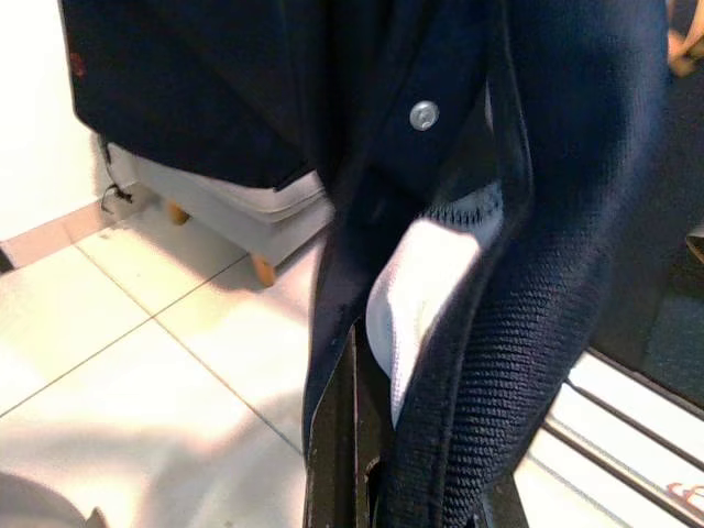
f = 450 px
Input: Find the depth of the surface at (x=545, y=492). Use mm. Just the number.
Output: 799
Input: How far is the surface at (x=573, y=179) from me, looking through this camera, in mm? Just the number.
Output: 74
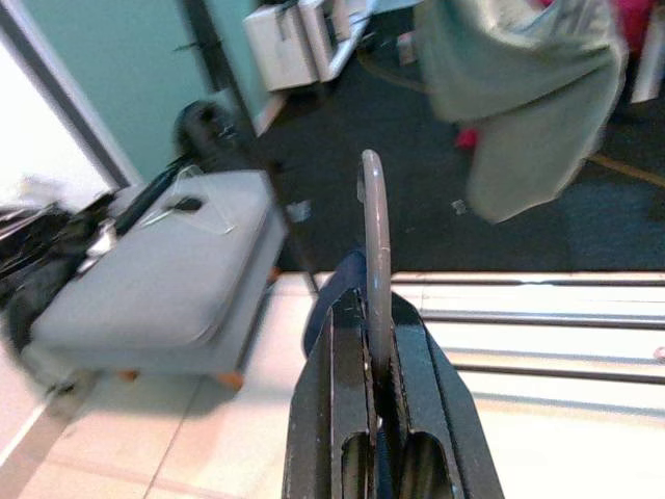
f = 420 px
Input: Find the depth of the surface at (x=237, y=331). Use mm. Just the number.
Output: 927
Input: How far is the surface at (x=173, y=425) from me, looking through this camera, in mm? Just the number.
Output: 1013
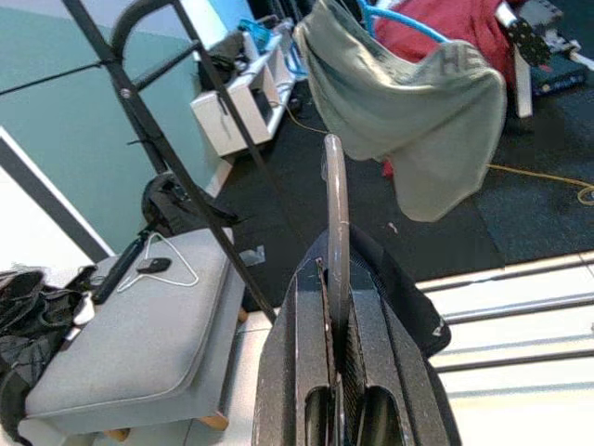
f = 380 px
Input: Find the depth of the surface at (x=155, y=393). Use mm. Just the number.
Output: 778
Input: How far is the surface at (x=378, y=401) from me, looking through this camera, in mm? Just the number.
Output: 68
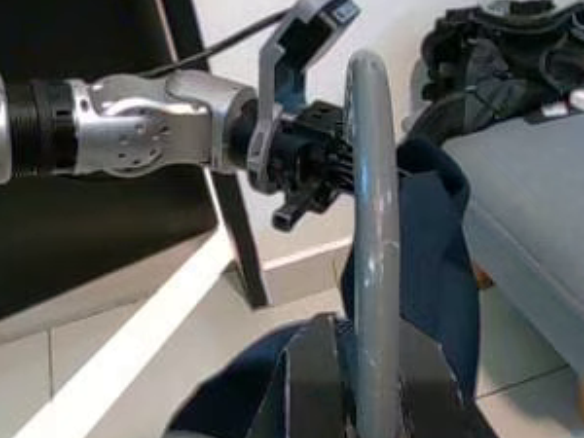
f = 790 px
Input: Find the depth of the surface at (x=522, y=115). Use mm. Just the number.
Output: 1137
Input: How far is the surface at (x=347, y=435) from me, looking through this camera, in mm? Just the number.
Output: 76
